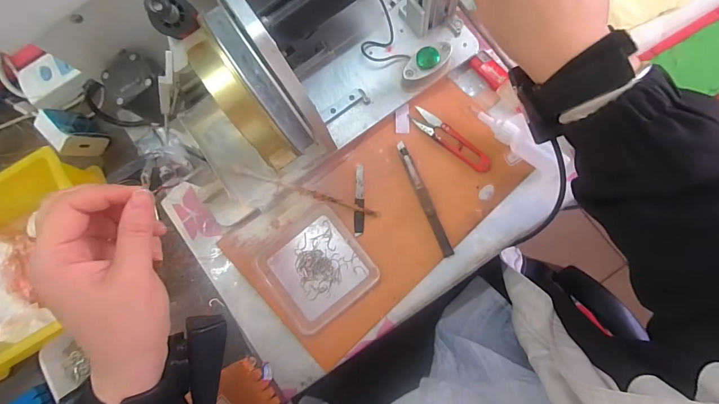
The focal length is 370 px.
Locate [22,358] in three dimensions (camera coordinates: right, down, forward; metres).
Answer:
(-0.362, 0.168, 0.399)

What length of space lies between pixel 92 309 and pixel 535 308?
382 mm

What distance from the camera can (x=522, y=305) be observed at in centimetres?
40.3

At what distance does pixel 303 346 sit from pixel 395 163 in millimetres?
225

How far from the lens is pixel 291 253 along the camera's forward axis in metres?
0.418

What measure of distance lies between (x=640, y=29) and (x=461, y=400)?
43.3 centimetres

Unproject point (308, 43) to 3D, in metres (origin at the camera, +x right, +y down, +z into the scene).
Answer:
(-0.060, -0.187, 0.436)

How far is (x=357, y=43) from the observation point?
0.428m

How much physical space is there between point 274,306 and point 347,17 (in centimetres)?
34.1

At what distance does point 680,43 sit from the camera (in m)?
0.389

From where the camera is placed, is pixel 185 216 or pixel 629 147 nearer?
pixel 629 147

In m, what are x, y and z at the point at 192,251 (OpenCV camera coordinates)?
(-0.198, 0.058, 0.440)

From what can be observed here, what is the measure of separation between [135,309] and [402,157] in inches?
11.45

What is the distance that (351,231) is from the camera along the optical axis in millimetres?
415

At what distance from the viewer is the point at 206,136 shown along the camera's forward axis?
39.2 cm

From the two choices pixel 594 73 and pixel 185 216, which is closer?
pixel 594 73

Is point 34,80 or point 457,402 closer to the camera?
point 457,402

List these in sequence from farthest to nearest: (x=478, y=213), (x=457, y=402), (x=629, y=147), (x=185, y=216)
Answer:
1. (x=185, y=216)
2. (x=478, y=213)
3. (x=457, y=402)
4. (x=629, y=147)

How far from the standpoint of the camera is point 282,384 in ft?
1.315

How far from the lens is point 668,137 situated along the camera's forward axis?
0.233 metres

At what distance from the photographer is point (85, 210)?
0.780 ft

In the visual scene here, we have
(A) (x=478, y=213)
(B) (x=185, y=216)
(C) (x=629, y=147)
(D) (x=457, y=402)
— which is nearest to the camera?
(C) (x=629, y=147)

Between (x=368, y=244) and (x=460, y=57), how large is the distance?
0.235 m
